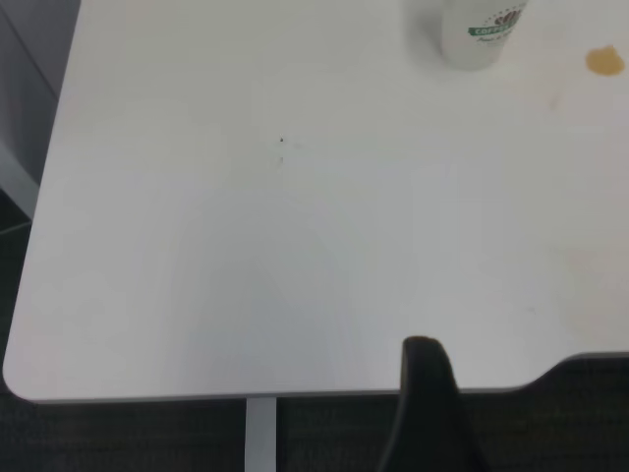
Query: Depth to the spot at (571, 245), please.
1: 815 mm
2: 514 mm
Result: 2: 514 mm
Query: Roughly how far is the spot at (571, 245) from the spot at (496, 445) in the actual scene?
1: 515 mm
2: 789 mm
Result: 2: 789 mm
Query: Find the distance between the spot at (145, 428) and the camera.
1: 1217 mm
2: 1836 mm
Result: 1: 1217 mm
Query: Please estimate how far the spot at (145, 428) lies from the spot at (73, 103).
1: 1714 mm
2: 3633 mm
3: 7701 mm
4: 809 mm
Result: 4: 809 mm
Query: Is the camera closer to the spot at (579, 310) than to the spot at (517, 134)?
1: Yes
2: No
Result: 1: Yes
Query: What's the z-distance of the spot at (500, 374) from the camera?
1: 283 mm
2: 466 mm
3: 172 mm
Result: 2: 466 mm
